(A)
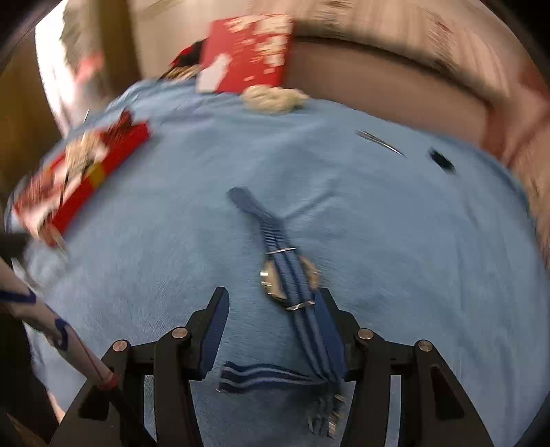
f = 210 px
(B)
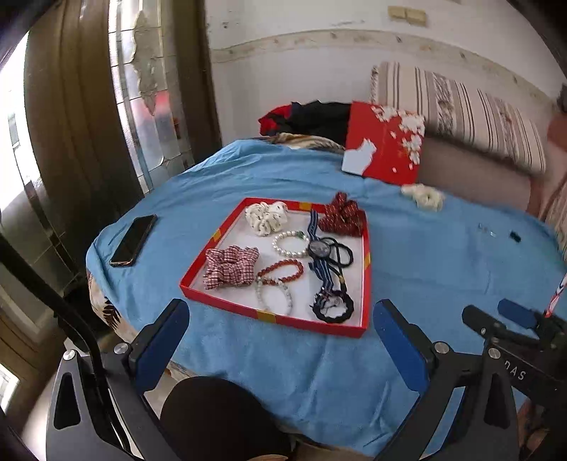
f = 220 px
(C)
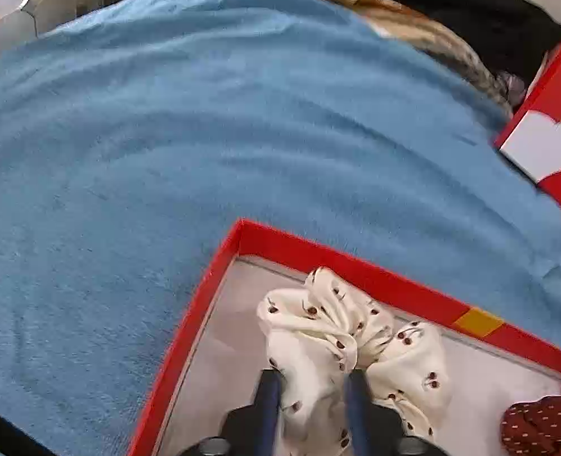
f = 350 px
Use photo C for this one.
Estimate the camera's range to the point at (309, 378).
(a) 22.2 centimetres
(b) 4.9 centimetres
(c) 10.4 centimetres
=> c
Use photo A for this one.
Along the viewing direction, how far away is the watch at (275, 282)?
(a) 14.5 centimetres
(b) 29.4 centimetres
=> a
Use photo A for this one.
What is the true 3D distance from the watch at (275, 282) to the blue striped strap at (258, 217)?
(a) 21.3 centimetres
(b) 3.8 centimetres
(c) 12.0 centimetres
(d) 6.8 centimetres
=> d
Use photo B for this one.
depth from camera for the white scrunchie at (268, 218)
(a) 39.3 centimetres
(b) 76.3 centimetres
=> a
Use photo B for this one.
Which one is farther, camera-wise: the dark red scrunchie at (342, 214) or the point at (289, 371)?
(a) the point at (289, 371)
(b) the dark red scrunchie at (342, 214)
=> b
